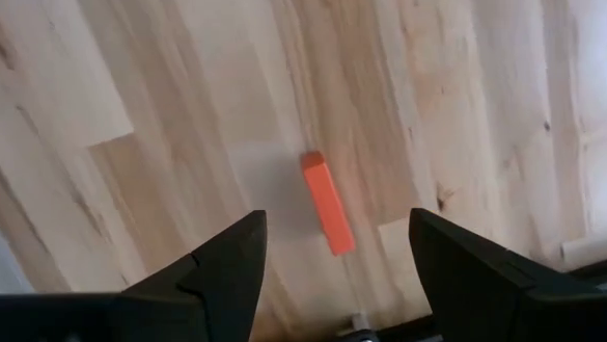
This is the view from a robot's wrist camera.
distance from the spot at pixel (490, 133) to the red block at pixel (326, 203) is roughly 13 centimeters
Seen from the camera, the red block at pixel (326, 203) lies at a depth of 20 centimeters.
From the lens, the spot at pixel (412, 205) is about 24 centimeters away.
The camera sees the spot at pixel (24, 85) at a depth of 20 centimeters.
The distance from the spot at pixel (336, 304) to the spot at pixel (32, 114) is 24 centimeters.
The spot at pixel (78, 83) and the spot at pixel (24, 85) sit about 3 centimeters from each other.
